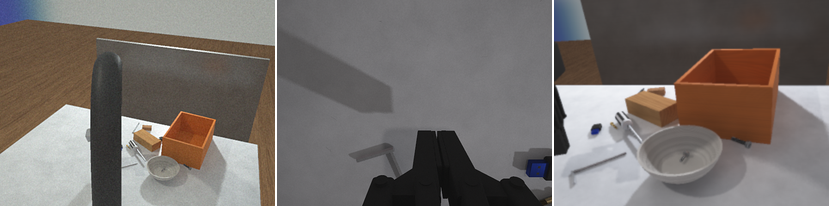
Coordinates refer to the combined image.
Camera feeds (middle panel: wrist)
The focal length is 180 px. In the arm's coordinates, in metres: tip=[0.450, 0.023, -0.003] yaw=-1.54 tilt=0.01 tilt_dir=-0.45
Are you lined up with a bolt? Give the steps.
Bolt: pixel (546, 201)
Where the gripper would land: (433, 128)
Offset right in the picture: about 0.087 m
Offset up in the picture: about -0.060 m
Picture right, in the arm's axes = (cos(yaw), sin(yaw)) = (cos(-1.54), sin(-1.54)) = (0.031, -1.000)
Picture up, in the arm's axes = (-sin(yaw), cos(yaw)) = (1.000, 0.031)
Move = offset right * picture right + offset up * picture up = 0.087 * (0.031, -1.000) + (-0.060) * (1.000, 0.031) = (-0.057, -0.089) m
Target = tip + move = (0.450, 0.023) + (-0.057, -0.089) = (0.393, -0.066) m
Distance to move = sqrt((-0.057)^2 + (-0.089)^2) = 0.106 m
Lined up (within 0.02 m)? 0.106 >= 0.02, so no
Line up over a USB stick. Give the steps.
USB stick: pixel (540, 168)
Where the gripper would land: (433, 128)
Offset right in the picture: about 0.076 m
Offset up in the picture: about -0.028 m
Picture right, in the arm's axes = (cos(yaw), sin(yaw)) = (cos(-1.54), sin(-1.54)) = (0.031, -1.000)
Picture up, in the arm's axes = (-sin(yaw), cos(yaw)) = (1.000, 0.031)
Move = offset right * picture right + offset up * picture up = 0.076 * (0.031, -1.000) + (-0.028) * (1.000, 0.031) = (-0.026, -0.077) m
Target = tip + move = (0.450, 0.023) + (-0.026, -0.077) = (0.424, -0.054) m
Distance to move = sqrt((-0.026)^2 + (-0.077)^2) = 0.081 m
Lined up to begin with (within 0.02 m)? 0.081 >= 0.02, so no
